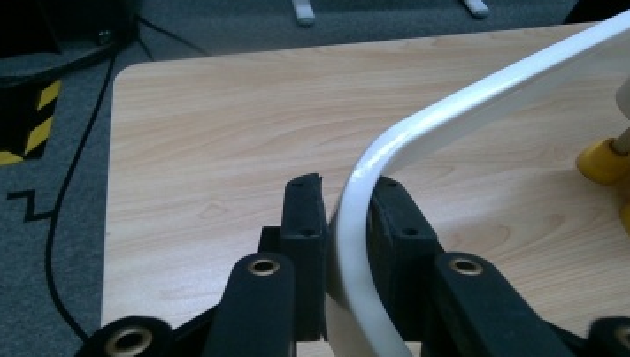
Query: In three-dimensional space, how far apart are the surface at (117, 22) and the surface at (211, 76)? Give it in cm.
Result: Approximately 112.2 centimeters.
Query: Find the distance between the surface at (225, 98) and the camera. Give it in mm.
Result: Approximately 351 millimeters.
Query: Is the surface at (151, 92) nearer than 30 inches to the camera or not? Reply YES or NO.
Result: YES.
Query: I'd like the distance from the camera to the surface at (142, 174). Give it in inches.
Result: Approximately 11.7 inches.
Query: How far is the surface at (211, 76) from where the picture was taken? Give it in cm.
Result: Approximately 36.5 centimeters.
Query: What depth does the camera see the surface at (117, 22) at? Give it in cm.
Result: Approximately 124.9 centimeters.
